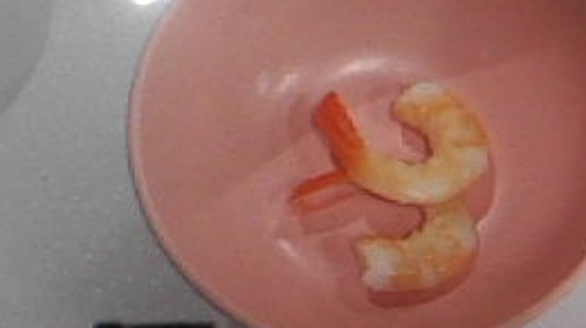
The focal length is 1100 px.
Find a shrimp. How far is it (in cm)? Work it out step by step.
Location: (434, 254)
Opposite edges: (362, 281), (475, 226)
Size in the image = √((475 - 362)² + (281 - 226)²) = 126 px
Actual size ≈ 3.7 cm
Distance from the camera = focal length · actual size / size in the image = 1100 · 3.7 / 126 = 32.3 cm
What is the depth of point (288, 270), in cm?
31.5
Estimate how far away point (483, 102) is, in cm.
33.8
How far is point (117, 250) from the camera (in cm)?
33.5
